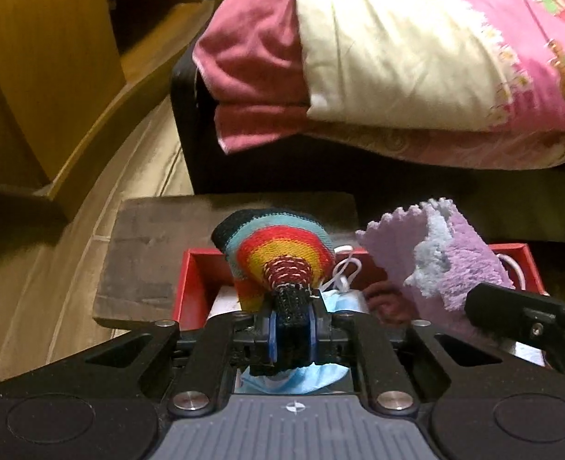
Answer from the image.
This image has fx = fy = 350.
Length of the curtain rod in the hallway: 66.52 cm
Q1. how far away is the striped sock seen at <281, 249> from the red box seen at <193, 276>
A1. 13cm

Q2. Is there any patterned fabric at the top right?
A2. Yes, the fabric at the top right has a floral pattern.

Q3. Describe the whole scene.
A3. A black gripper reaches over a red container holding a light blue cloth and other items, with a striped knitted item between its jaws and a fuzzy purple cloth to the right. Behind it are a dark piece of furniture with pink and cream fabric on top and a wooden surface at the left.

Q4. Camera-wise, the striped sock seen at <281, 249> or the red box seen at <193, 276>, which is closer?
A4. the striped sock

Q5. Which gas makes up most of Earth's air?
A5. Nitrogen

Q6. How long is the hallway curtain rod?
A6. The hallway curtain rod is 66.52 cm long.

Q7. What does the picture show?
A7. A black gripper is at a colourful striped knitted item above a red container of cloth items.

